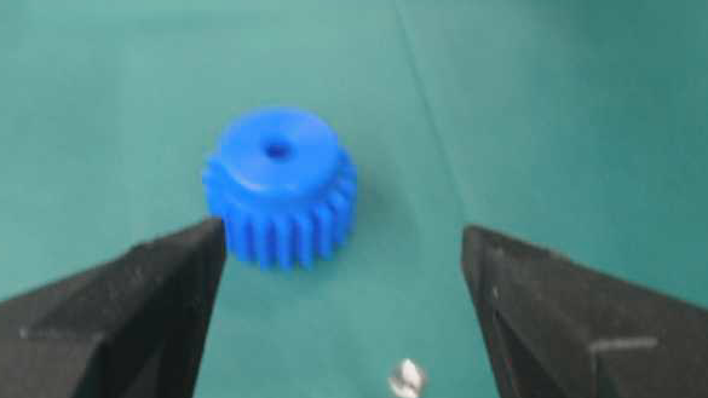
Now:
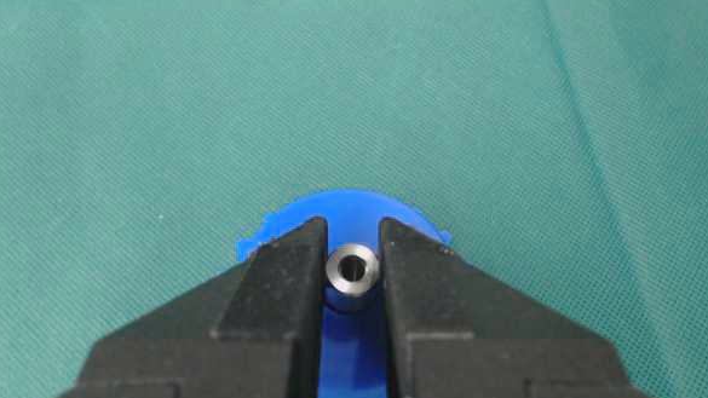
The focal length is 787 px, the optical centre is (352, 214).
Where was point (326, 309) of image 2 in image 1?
moved
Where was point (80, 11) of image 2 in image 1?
[117, 49]
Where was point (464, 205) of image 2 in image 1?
[353, 142]
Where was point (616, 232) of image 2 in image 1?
[443, 154]
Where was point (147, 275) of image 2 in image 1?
[164, 181]
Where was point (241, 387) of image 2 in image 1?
on the gripper
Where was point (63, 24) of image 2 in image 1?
[107, 56]
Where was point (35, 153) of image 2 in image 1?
[94, 122]
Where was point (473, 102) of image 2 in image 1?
[360, 91]
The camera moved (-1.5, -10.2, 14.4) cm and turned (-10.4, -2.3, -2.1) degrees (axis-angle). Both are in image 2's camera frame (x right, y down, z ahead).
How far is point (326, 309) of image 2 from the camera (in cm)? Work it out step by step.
In image 1: it moved, so can't triangulate
Depth: about 16.4 cm
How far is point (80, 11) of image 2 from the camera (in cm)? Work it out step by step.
In image 1: (117, 49)
Lens distortion: small
With the camera's turn undone = (117, 49) rotated by (10.4, 2.3, 2.1) degrees = (148, -114)
Shift in y = -114 - 11 = -125 px
Pixels from centre = -114 - 214 = -328 px
Depth = (focal length * move down - pixels from centre * move ahead) / shift = (787 * (-10.2) - (-328) * 14.4) / (-125) = (-8027.4 - (-4723.2)) / (-125) = -3304.2 / (-125) = 26.4 cm
